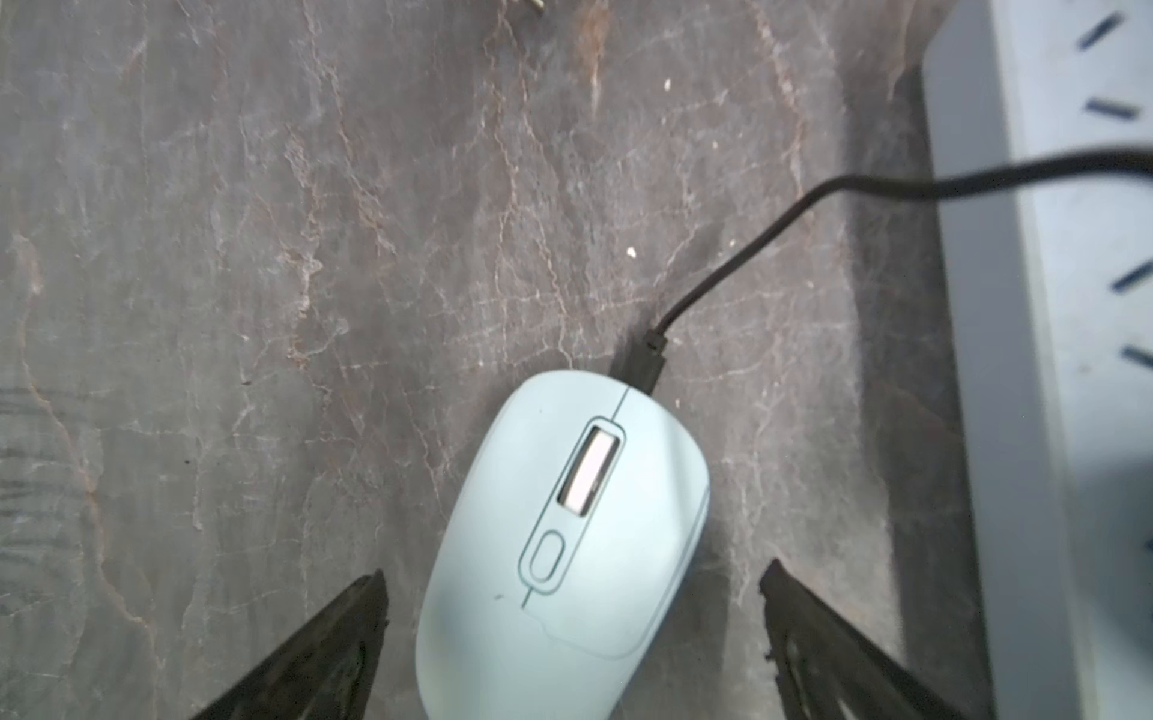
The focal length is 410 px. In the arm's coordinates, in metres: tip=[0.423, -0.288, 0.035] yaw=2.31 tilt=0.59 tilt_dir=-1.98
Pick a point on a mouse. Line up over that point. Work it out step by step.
Mouse: at (564, 522)
Spot straight below the gripper: (573, 591)
Error right in the image ~ -0.001 m
Error up in the image ~ 0.016 m
Image right, in the arm's axes = (cos(yaw), sin(yaw)) = (cos(2.31), sin(2.31)) = (-0.674, 0.739)
Image up, in the arm's axes = (-sin(yaw), cos(yaw)) = (-0.739, -0.674)
Move = error right * image right + error up * image up = -0.001 * (-0.674, 0.739) + 0.016 * (-0.739, -0.674) = (-0.011, -0.012) m
Goal = tip + move = (0.423, -0.288) + (-0.011, -0.012) = (0.412, -0.300) m
Length of the move = sqrt((-0.011)**2 + (-0.012)**2) = 0.016 m
Lined up before moving (within 0.02 m)? 0.016 < 0.02, so yes
